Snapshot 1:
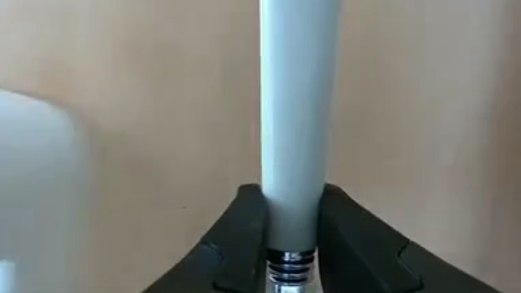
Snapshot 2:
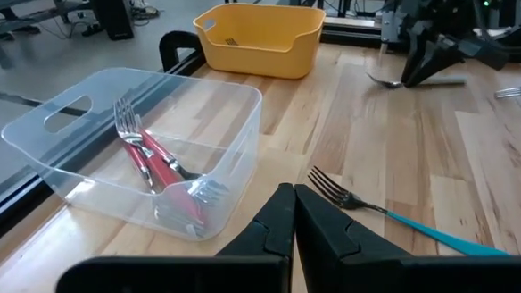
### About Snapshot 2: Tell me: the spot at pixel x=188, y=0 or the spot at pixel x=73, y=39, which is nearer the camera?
spot at pixel x=73, y=39

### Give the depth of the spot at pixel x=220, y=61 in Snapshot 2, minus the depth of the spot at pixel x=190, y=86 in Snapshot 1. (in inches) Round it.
13

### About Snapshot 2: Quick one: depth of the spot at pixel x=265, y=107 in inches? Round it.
16

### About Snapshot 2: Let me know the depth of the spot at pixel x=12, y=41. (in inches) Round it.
123

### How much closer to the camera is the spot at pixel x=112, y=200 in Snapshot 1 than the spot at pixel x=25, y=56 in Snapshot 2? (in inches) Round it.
105

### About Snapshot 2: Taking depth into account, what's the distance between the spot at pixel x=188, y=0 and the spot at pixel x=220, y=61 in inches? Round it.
174

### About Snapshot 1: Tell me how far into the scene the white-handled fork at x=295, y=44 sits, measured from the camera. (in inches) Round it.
3

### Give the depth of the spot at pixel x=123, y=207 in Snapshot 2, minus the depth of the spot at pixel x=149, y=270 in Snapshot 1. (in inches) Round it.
3

